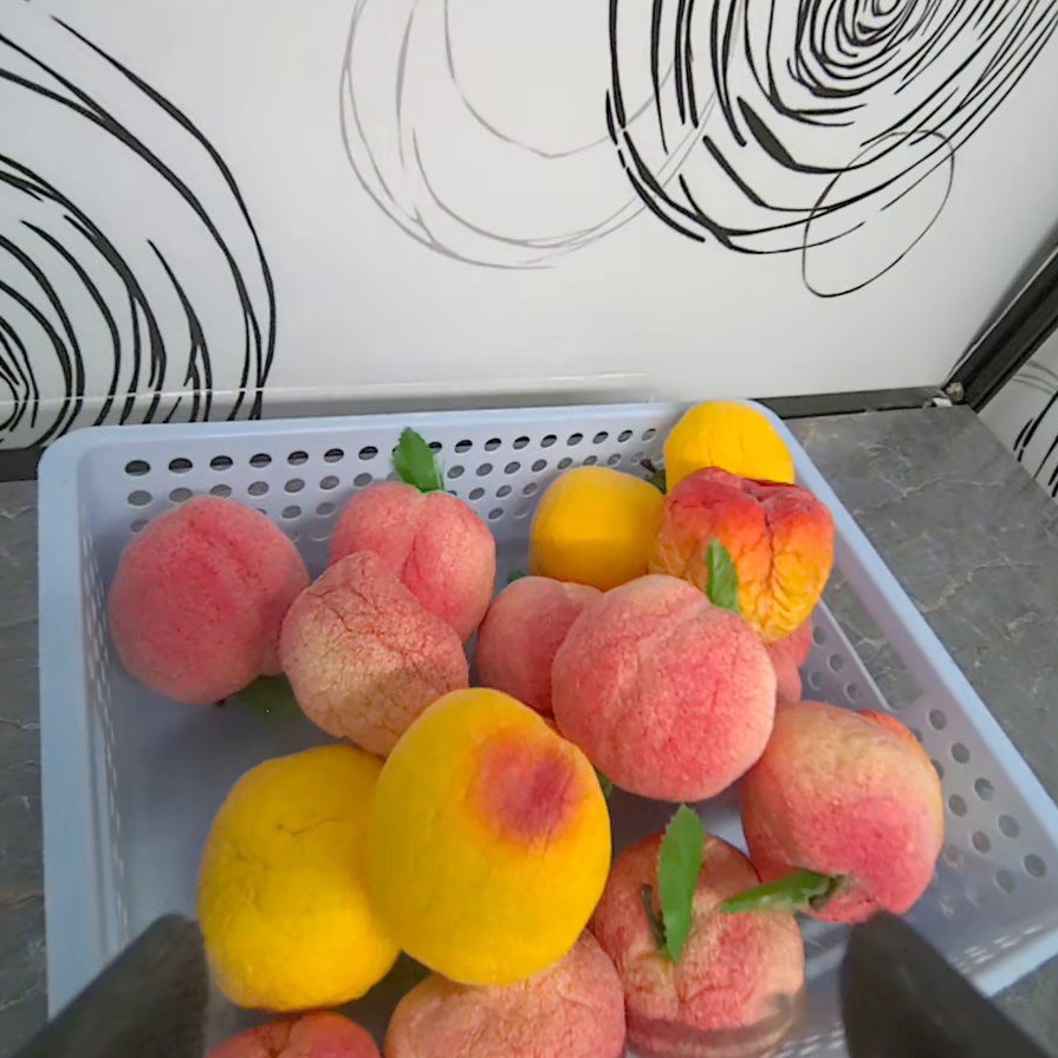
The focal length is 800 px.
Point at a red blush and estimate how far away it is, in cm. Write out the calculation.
Location: (538, 792)
Edge pixels: (474, 794), (580, 789)
Apparent size = sqrt((580 - 474)^2 + (794 - 789)^2) = 106 px
Actual size: about 2.9 cm
Depth = focal length * actual size / apparent size = 800 * 2.9 / 106 = 21.9 cm
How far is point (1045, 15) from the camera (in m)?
0.477
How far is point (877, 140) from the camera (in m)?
0.498
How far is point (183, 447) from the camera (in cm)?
29.4
